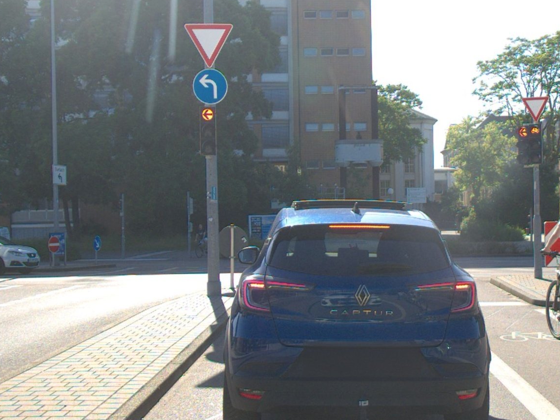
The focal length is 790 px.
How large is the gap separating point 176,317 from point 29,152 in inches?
1821

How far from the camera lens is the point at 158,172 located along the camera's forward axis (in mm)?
51653

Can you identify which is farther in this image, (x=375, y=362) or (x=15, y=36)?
(x=15, y=36)

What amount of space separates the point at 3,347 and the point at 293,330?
19.1 ft

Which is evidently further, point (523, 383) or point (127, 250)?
point (127, 250)

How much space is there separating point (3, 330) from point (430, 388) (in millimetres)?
8070

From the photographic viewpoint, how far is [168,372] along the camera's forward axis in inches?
284

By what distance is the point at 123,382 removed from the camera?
22.1ft

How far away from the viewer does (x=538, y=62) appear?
65516 mm

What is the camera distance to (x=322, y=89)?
79.7m

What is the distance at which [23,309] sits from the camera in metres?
14.1

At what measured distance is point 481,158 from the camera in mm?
74865

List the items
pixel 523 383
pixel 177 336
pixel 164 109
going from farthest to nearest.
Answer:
pixel 164 109
pixel 177 336
pixel 523 383

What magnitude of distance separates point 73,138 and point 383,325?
46843mm

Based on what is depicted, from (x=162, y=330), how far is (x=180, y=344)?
1117 millimetres

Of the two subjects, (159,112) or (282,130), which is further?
(282,130)

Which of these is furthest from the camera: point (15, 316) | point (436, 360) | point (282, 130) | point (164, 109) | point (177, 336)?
point (282, 130)

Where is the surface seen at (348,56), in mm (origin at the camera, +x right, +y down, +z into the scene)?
(6878, -14845, 79549)

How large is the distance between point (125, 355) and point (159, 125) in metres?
44.8

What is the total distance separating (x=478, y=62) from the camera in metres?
67.3

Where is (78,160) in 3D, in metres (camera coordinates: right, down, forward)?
(-12.19, -2.86, 49.32)

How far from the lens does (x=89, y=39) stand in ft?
173

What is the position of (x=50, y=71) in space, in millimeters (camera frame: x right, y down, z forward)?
(-14195, -8196, 50560)
